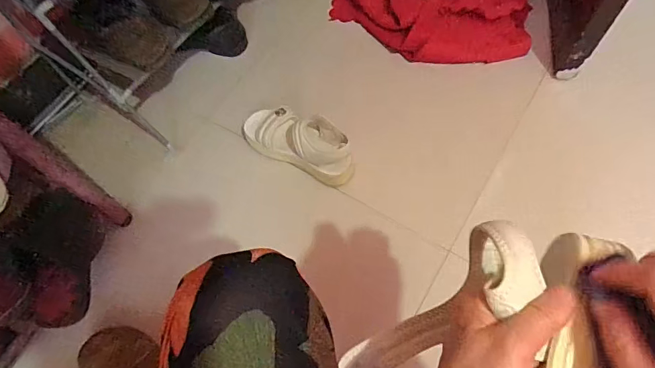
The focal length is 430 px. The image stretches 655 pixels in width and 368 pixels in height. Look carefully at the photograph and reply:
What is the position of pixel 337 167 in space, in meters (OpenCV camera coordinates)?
(0.020, -0.034, 0.884)

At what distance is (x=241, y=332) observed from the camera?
302mm

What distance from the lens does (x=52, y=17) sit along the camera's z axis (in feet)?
2.420

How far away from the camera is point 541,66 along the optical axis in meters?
1.005

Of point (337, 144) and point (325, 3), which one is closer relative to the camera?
point (337, 144)

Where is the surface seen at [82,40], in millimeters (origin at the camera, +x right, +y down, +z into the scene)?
(-454, -265, 797)

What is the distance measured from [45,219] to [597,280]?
0.760 meters

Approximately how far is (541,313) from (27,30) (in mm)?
1246

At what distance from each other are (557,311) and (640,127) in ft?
2.951

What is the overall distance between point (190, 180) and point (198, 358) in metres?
0.752

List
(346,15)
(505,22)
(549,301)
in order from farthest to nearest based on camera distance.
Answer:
(346,15), (505,22), (549,301)

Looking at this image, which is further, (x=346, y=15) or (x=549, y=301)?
(x=346, y=15)

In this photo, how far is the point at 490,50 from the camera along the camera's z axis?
104.2 centimetres

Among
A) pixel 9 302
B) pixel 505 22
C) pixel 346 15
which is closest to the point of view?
pixel 9 302

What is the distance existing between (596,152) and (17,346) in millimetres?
1203

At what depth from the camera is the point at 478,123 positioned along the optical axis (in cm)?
103.7

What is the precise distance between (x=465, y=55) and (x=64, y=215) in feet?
3.041

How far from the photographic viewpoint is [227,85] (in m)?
1.097

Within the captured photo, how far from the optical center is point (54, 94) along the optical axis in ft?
3.703

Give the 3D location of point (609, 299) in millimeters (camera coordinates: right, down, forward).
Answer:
(171, 70, 262)

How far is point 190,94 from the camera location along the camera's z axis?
1066 millimetres

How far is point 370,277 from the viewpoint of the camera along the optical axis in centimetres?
79.2

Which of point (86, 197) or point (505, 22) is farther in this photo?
point (505, 22)
